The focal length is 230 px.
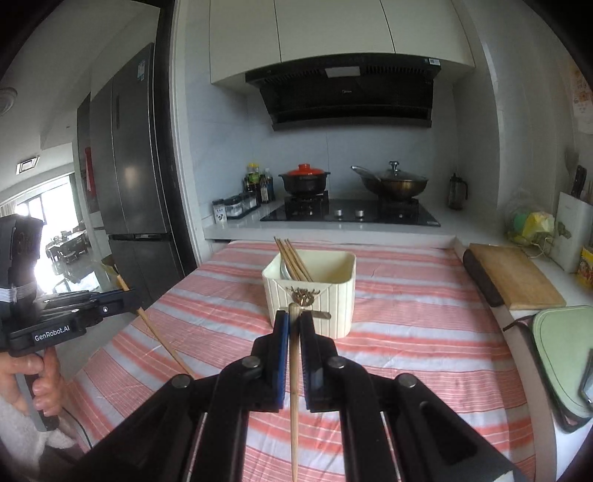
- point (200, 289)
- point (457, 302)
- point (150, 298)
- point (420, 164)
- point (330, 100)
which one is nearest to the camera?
point (457, 302)

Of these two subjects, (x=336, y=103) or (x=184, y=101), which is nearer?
(x=184, y=101)

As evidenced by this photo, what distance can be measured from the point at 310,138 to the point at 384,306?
1092 mm

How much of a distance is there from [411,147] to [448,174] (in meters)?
0.270

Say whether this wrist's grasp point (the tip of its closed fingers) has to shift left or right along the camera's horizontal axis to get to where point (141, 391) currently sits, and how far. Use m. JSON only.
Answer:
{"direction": "left", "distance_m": 0.275}

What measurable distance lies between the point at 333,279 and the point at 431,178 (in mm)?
1032

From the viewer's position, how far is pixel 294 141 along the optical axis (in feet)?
4.045

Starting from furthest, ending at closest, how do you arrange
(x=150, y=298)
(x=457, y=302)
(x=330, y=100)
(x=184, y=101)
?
(x=150, y=298), (x=330, y=100), (x=184, y=101), (x=457, y=302)

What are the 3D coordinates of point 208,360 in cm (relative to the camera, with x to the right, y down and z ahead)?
(-15.7, 19.4, 37.2)

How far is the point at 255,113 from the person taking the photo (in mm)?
1217

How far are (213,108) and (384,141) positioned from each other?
0.922 m

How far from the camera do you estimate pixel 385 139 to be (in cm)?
106.9

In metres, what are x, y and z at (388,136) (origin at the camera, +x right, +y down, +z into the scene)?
(0.530, -0.663, 1.056)

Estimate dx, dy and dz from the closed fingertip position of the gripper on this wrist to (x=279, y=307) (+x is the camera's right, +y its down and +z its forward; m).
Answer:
(-0.025, 0.057, 0.279)

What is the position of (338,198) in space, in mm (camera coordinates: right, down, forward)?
(269, -343, 1295)

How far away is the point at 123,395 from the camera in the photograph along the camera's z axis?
0.270 metres

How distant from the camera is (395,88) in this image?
78.5 cm

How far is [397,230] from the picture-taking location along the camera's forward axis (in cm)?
74.1

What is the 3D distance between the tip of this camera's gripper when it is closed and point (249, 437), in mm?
244

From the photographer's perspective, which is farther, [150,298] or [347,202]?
[150,298]

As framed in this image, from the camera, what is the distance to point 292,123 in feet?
3.609

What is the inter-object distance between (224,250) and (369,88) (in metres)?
1.007

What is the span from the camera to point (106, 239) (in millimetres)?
1832

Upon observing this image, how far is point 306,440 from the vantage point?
0.753ft

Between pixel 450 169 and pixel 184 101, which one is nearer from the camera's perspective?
pixel 184 101

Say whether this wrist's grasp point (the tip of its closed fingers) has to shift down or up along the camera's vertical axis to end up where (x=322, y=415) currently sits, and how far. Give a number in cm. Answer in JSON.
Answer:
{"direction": "down", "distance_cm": 18.9}

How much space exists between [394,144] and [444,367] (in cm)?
116.0
